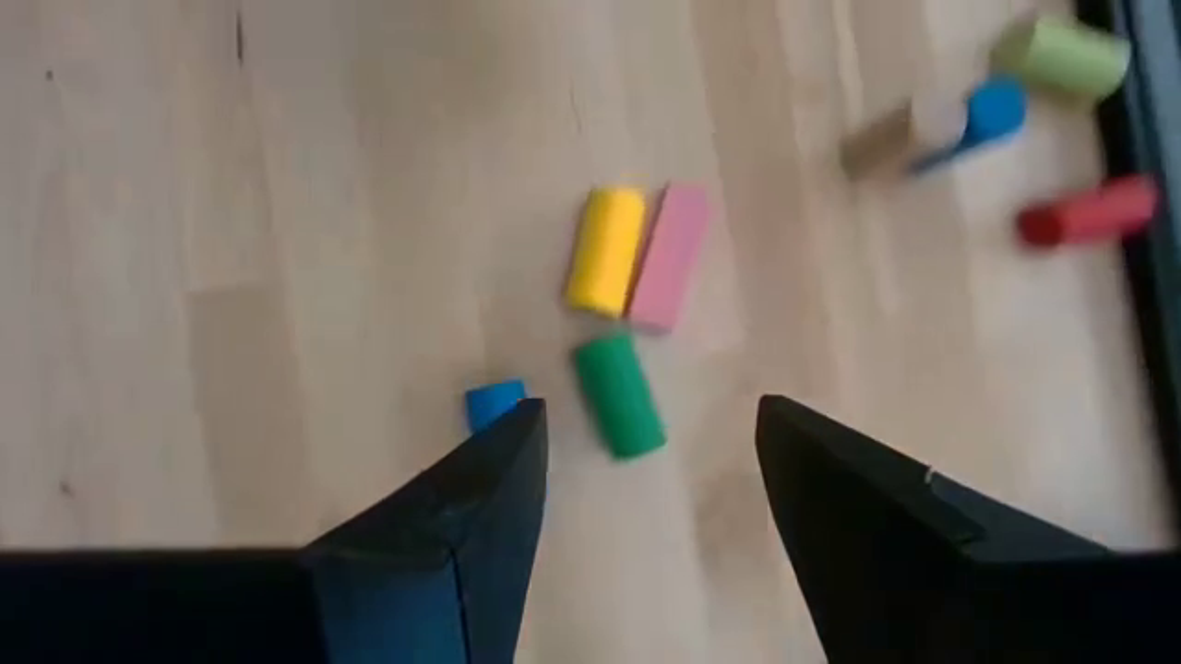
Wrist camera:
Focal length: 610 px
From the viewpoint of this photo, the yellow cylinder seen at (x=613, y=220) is 30 centimetres away.
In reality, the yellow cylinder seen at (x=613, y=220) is 3 centimetres wide.
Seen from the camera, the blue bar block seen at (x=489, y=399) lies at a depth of 28 centimetres.
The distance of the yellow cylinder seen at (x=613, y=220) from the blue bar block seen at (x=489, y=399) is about 10 centimetres.
